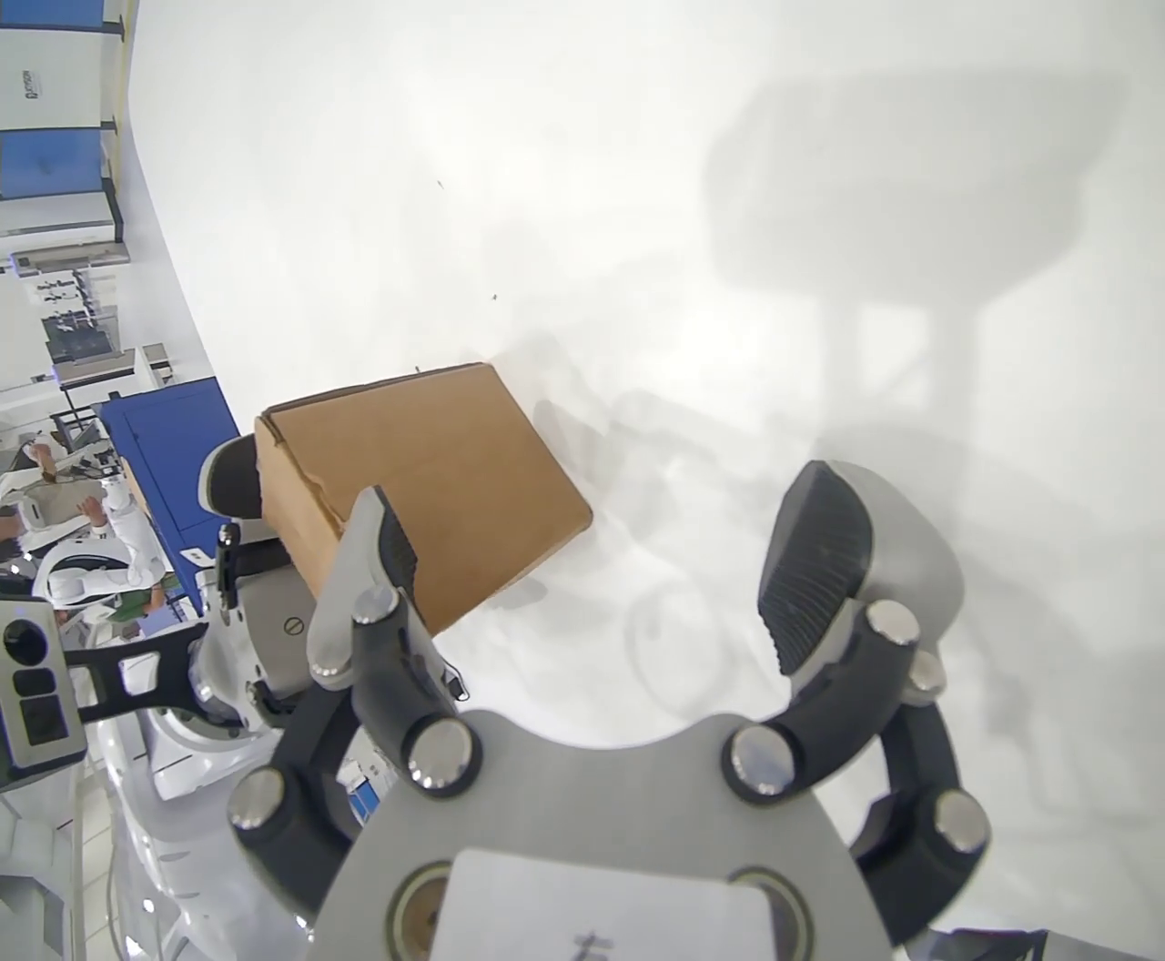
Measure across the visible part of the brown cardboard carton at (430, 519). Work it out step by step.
Actual size ≈ 7.8 cm
Edges: (342, 390), (484, 599)
Size in pixels = √((484 − 342)² + (599 − 390)²) = 253 px
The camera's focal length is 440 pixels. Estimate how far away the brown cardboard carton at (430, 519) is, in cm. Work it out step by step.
Depth = focal length × actual size ÷ size in pixels = 440 × 7.8 ÷ 253 = 13.6 cm
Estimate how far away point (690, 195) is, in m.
0.107
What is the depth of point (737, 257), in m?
0.106
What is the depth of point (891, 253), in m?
0.088
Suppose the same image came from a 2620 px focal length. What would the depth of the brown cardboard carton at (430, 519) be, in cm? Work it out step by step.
Depth = focal length × actual size ÷ size in pixels = 2620 × 7.8 ÷ 253 = 80.8 cm
